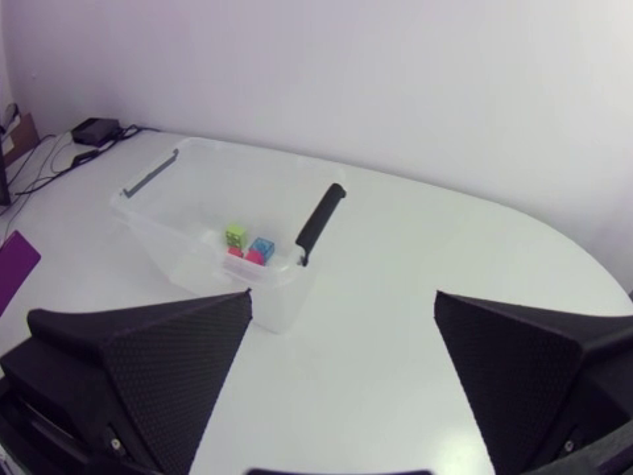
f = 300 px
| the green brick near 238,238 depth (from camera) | 49.3 centimetres |
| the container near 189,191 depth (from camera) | 47.9 centimetres |
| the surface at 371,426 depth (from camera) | 31.3 centimetres |
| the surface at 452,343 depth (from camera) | 8.6 centimetres |
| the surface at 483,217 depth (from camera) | 58.7 centimetres |
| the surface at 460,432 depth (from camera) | 29.4 centimetres |
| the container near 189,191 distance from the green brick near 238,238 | 11.7 centimetres |
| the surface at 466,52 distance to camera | 42.2 centimetres |
